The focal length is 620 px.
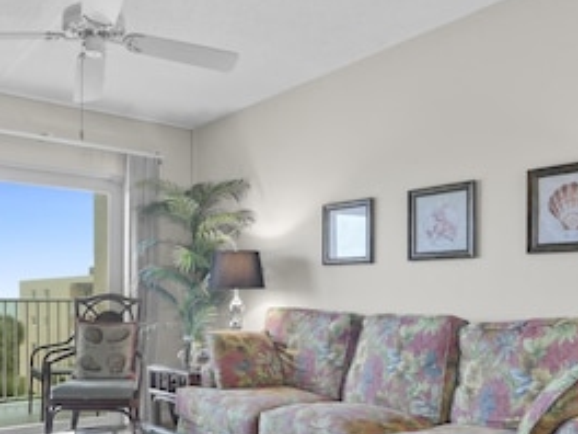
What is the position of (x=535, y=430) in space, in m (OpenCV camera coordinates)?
(0.82, 0.74, 2.15)

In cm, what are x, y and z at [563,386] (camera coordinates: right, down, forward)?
(91, 59, 217)

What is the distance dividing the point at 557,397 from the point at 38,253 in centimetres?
369

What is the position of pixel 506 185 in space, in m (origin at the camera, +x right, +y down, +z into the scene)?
(1.05, -0.12, 3.30)

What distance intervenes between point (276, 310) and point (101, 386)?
123 cm

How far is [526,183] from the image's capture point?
3221 millimetres

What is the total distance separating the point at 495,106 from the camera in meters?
3.38

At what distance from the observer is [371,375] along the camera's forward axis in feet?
10.5

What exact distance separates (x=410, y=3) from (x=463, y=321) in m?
1.58

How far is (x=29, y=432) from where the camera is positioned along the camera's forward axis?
162 inches

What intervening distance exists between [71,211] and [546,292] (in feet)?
11.0

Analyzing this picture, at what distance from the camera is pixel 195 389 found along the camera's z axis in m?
3.47

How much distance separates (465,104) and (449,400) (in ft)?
5.05

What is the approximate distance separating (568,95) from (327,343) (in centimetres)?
169

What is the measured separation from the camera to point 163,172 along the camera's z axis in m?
5.10

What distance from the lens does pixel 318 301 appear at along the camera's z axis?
4.16 metres

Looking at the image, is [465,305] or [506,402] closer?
[506,402]

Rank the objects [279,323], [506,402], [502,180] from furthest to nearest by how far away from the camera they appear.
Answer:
[279,323] → [502,180] → [506,402]

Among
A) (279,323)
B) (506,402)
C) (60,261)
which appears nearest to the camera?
(506,402)

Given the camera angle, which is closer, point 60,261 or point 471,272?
point 471,272

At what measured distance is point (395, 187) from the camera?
379 centimetres

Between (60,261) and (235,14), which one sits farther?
(60,261)

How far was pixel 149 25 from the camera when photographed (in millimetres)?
3348
